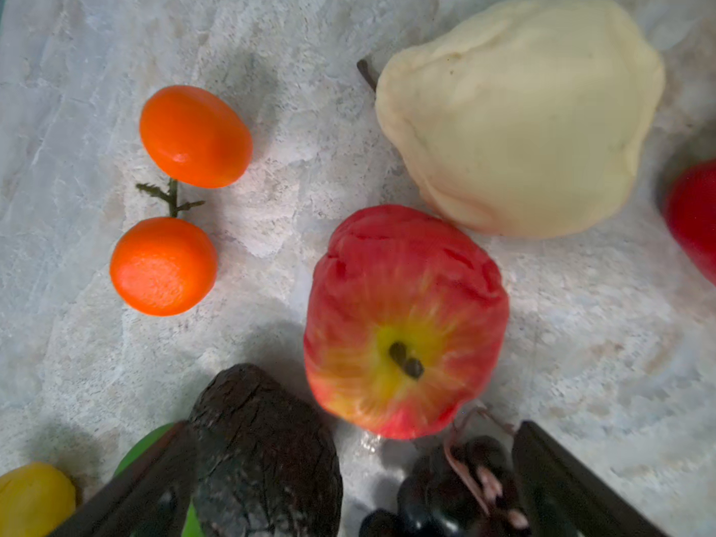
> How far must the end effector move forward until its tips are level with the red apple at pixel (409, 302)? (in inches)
0.5in
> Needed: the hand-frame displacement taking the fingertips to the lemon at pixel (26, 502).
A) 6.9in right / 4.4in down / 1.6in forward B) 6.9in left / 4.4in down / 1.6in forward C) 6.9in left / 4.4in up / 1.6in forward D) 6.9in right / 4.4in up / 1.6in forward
B
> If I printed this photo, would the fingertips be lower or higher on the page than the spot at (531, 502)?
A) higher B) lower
A
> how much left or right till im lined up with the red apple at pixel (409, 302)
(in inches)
0.6in right
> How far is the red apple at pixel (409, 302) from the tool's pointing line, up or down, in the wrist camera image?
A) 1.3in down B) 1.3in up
B
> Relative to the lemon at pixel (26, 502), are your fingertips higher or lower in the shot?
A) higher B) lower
A
